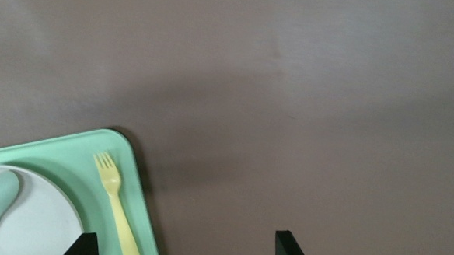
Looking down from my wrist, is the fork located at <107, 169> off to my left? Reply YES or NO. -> YES
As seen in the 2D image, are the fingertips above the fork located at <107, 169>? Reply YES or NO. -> NO.
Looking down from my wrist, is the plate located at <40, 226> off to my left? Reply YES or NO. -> YES
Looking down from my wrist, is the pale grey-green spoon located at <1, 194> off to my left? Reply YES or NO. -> YES
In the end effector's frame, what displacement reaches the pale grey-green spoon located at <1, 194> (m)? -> Shift 0.249 m left, 0.052 m down and 0.214 m forward.
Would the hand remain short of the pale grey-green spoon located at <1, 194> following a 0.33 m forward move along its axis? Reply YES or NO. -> NO
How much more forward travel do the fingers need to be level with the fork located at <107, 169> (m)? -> Around 0.218 m to go.
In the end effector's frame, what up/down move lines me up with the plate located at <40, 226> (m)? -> For the arm to point straight at the plate located at <40, 226>, its up/down shift in the gripper's own frame is 0.105 m down.
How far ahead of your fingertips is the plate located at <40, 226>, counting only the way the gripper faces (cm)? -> Estimated 23.6 cm.
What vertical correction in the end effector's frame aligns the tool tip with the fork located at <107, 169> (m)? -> In the end effector's frame, the vertical correction needed to align with the fork located at <107, 169> is 0.021 m down.
